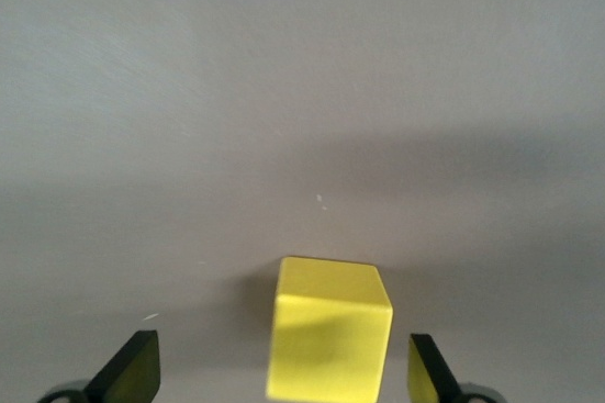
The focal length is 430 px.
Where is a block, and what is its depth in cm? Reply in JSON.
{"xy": [333, 311], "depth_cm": 17.8}
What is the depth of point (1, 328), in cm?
22.6
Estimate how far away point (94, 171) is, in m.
0.210
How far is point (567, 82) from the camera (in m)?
0.205
